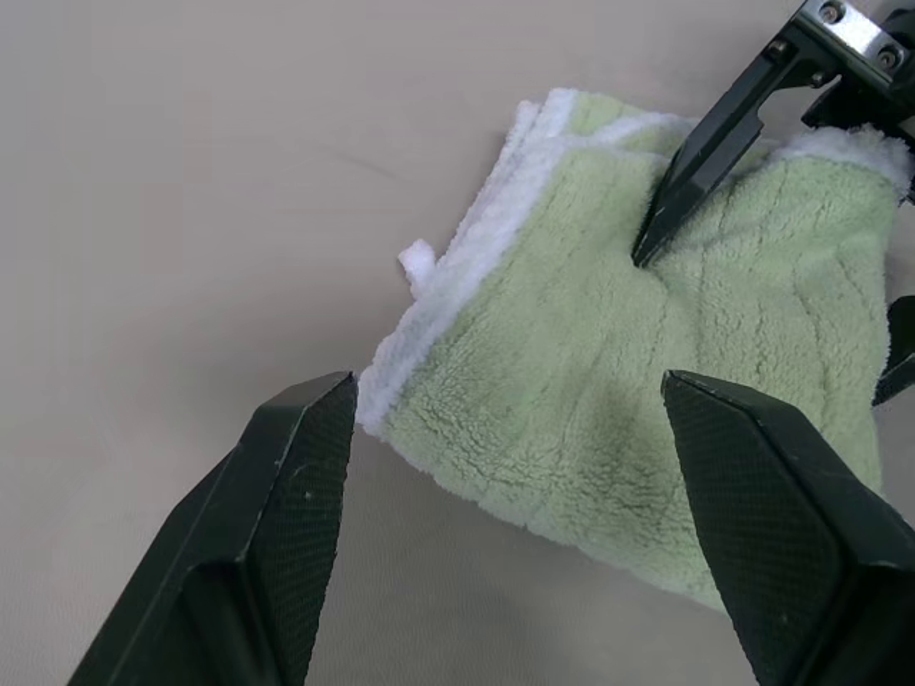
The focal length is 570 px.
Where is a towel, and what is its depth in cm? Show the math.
Pixel: (642, 386)
Edges: (400, 318), (877, 380)
Size in the image = √((877 - 400)² + (380 - 318)²) = 481 px
Physical size ≈ 11.7 cm
Depth = focal length · physical size / size in the image = 570 · 11.7 / 481 = 13.9 cm
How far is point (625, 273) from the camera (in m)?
0.154
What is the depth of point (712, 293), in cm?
15.0
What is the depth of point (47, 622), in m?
0.120
